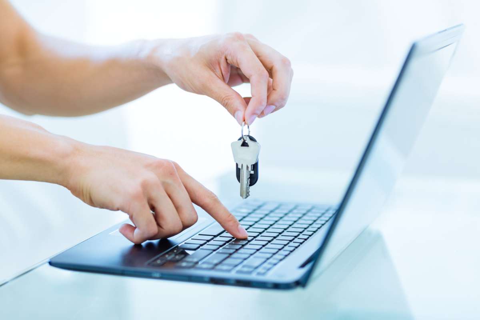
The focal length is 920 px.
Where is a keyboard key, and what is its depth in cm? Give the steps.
Location: (197, 255)
Endpoints: (184, 260), (211, 251)
Size in pixels = √((211 − 184)² + (260 − 251)²) = 28 px
Real size ≈ 2.5 cm
Depth = focal length × real size / size in pixels = 920 × 2.5 / 28 = 82.1 cm
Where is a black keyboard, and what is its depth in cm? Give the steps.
Location: (259, 242)
Endpoints: (150, 265), (334, 213)
Size in pixels = √((334 − 150)² + (265 − 213)²) = 191 px
Real size ≈ 18.1 cm
Depth = focal length × real size / size in pixels = 920 × 18.1 / 191 = 87.2 cm
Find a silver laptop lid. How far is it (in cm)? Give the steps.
Location: (389, 142)
Endpoints: (305, 282), (459, 25)
Size in pixels = √((459 − 305)² + (282 − 25)²) = 300 px
Real size ≈ 25.6 cm
Depth = focal length × real size / size in pixels = 920 × 25.6 / 300 = 78.5 cm
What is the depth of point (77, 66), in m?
1.234
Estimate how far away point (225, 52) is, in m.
0.995
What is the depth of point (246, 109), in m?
0.944
